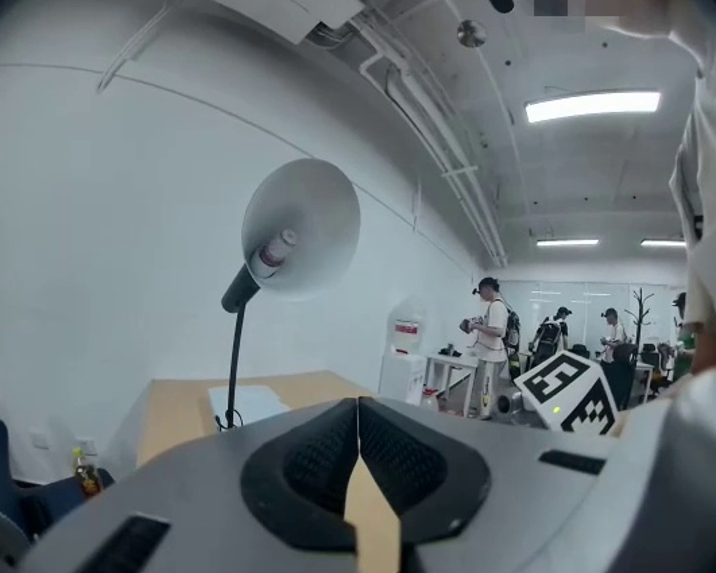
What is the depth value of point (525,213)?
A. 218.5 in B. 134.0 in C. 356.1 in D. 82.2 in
B.

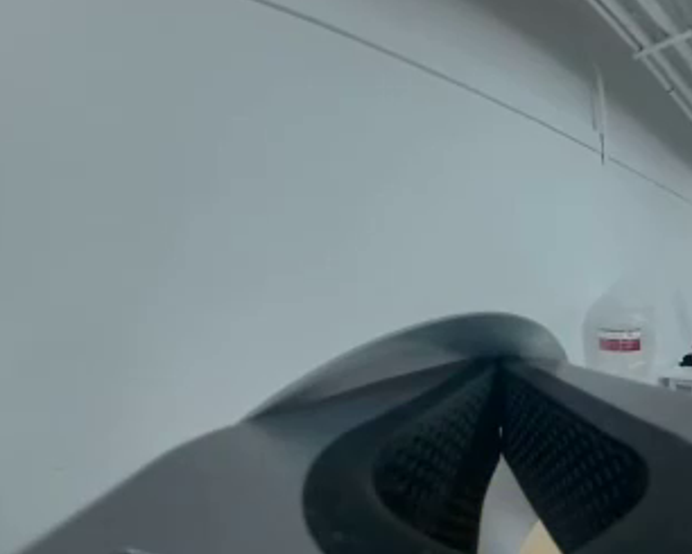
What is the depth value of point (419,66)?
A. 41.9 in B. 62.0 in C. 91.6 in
A.

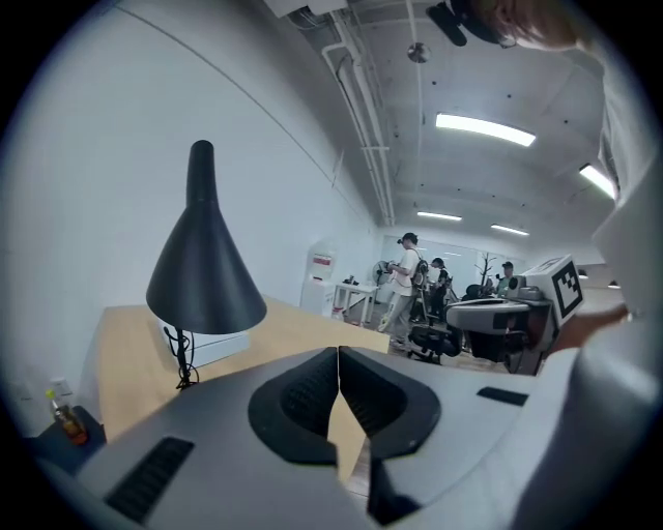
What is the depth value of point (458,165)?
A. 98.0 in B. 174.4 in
A.

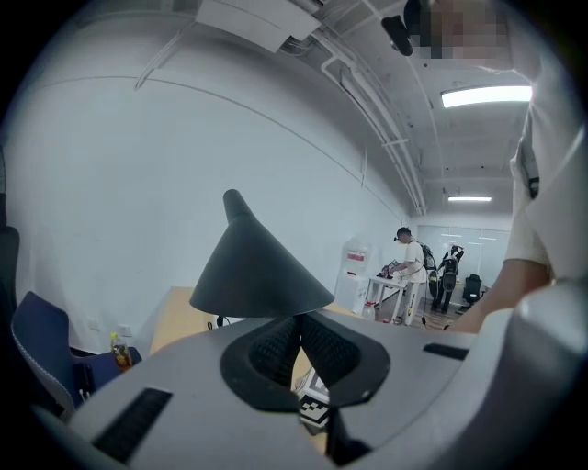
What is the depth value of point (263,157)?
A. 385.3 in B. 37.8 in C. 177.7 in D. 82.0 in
B.

